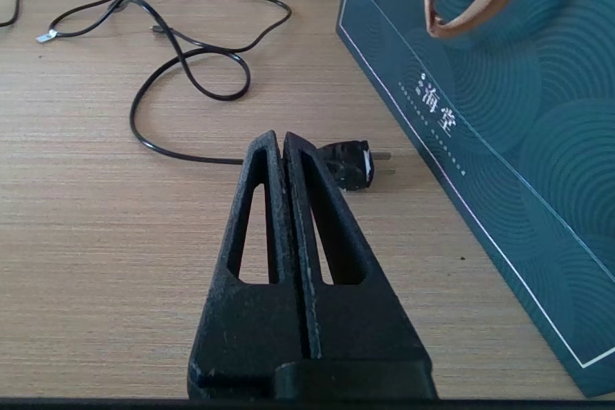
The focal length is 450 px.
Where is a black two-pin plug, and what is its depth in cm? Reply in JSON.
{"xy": [352, 165], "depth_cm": 28.3}
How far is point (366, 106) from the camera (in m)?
0.349
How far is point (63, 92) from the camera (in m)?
0.361
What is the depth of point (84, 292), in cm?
24.3
